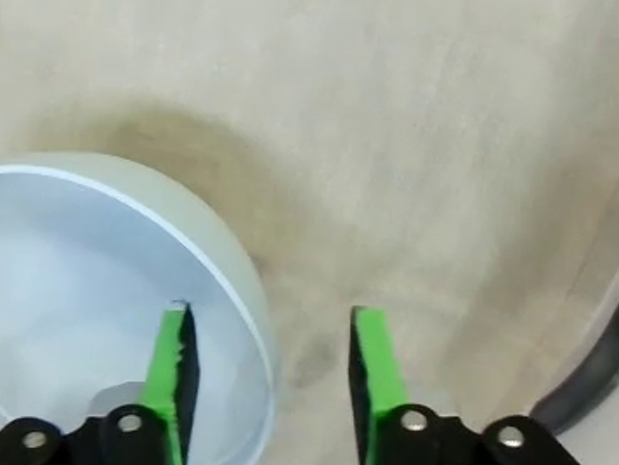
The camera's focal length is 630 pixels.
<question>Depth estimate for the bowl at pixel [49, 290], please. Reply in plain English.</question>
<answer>The range from the camera to the bowl at pixel [49, 290] is 175 millimeters.</answer>
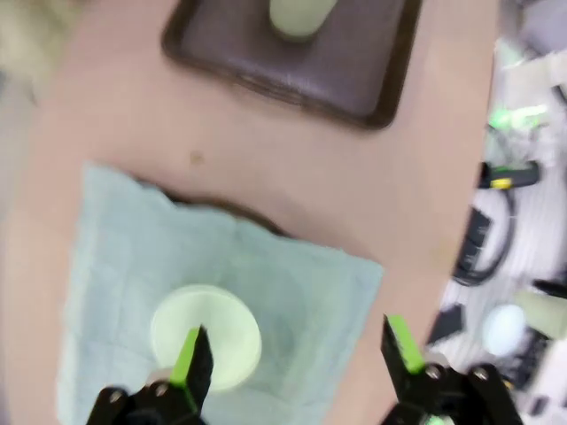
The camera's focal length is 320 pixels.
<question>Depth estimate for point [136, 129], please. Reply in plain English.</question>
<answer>The range from the camera to point [136, 129] is 338 millimeters.</answer>
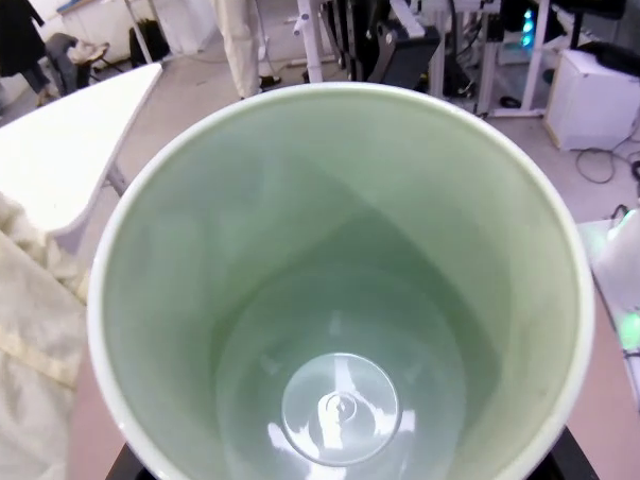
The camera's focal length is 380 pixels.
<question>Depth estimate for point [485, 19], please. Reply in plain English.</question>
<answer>The range from the camera to point [485, 19] is 1460 millimeters.</answer>
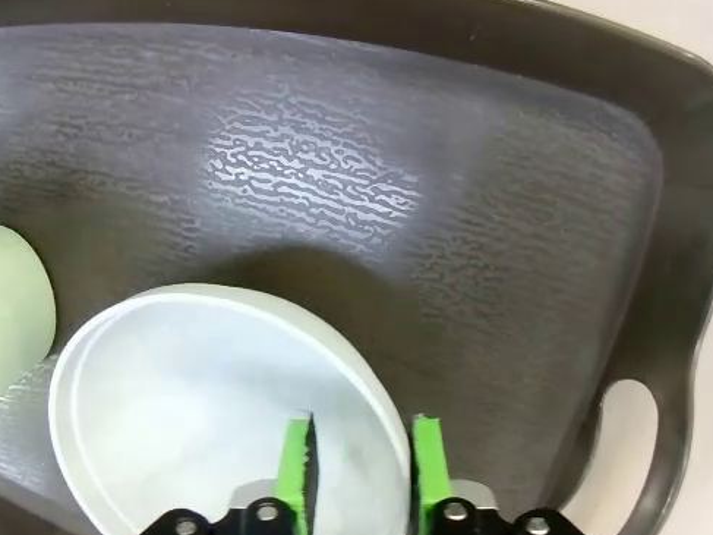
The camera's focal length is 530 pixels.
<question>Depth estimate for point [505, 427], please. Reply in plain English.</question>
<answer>The range from the camera to point [505, 427] is 181 millimeters.</answer>
